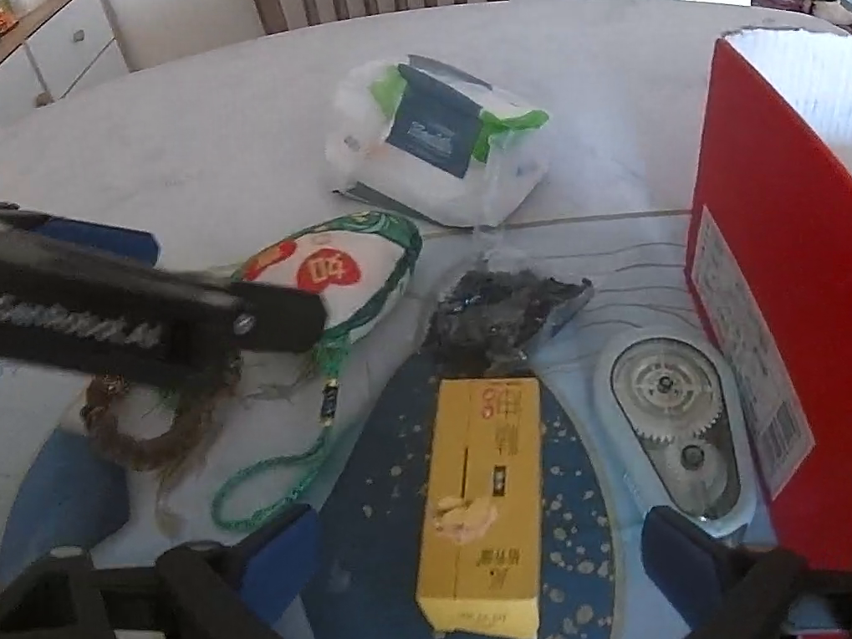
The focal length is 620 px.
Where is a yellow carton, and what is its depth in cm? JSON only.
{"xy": [482, 514], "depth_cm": 16.3}
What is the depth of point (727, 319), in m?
0.207
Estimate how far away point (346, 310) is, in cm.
20.9
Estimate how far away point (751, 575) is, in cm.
8.2
